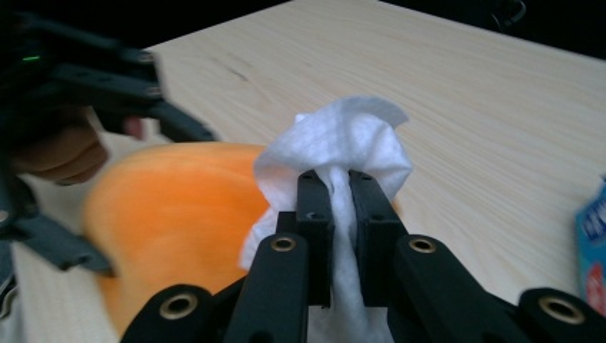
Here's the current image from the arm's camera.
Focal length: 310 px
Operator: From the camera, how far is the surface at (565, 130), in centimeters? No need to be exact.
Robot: Approximately 29 cm.
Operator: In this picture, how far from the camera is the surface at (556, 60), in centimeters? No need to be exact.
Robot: About 38 cm from the camera.
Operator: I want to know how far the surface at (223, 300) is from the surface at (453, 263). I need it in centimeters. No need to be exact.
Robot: ~5 cm
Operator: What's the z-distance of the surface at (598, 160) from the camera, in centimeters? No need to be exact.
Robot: Roughly 26 cm from the viewpoint.
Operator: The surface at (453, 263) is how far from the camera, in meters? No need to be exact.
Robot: Maybe 0.06 m.
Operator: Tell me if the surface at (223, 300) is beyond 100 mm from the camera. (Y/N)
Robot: N
